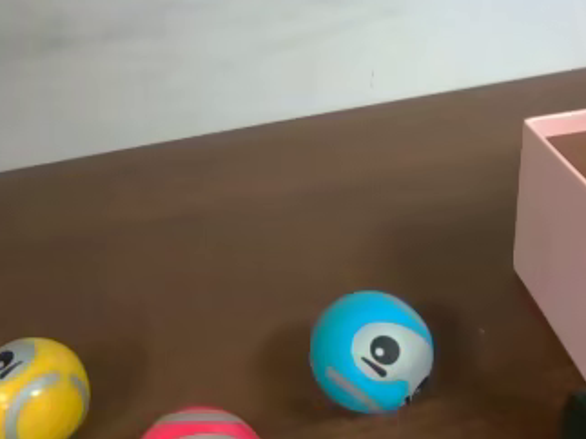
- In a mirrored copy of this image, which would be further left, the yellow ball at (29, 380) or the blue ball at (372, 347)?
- the blue ball
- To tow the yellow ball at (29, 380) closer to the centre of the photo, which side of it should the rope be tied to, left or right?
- right
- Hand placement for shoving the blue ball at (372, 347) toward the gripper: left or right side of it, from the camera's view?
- right
